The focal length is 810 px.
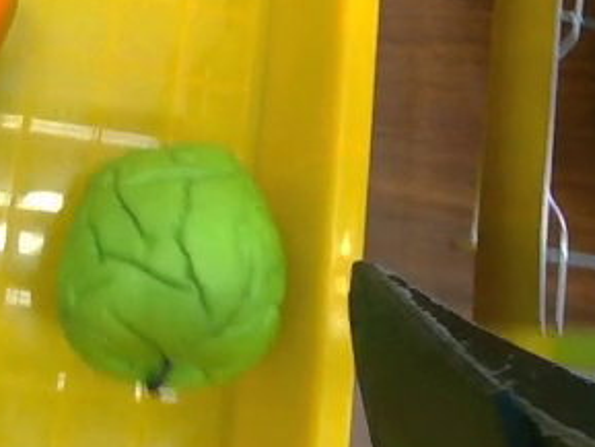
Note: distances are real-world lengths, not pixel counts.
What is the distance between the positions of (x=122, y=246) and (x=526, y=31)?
0.452ft

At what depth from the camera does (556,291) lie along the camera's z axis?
328mm

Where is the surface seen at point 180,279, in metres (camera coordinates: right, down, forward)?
(-0.032, 0.015, 0.214)

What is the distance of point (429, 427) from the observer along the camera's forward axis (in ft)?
0.351

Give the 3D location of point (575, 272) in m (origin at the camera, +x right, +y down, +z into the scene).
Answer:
(0.109, 0.019, 0.338)

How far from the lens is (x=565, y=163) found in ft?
1.100

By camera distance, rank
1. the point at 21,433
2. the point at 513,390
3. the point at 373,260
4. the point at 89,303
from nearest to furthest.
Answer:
the point at 513,390
the point at 89,303
the point at 21,433
the point at 373,260

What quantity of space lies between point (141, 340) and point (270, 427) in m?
0.054

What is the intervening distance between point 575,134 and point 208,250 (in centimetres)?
18.7

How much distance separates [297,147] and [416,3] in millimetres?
103

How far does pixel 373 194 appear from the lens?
0.308m

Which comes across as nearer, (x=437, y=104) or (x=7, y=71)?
(x=7, y=71)

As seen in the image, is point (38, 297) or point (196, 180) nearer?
point (196, 180)

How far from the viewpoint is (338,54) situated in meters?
0.240

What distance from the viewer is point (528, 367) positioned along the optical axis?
10.0cm

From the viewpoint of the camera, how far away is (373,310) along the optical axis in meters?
0.133

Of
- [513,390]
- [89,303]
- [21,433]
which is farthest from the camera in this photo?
[21,433]

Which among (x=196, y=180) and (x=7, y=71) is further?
(x=7, y=71)

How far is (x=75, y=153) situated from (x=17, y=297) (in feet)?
0.166

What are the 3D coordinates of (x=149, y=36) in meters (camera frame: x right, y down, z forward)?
(-0.052, -0.066, 0.273)

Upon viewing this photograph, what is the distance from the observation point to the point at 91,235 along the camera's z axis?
0.220 meters

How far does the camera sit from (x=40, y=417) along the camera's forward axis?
0.252 m
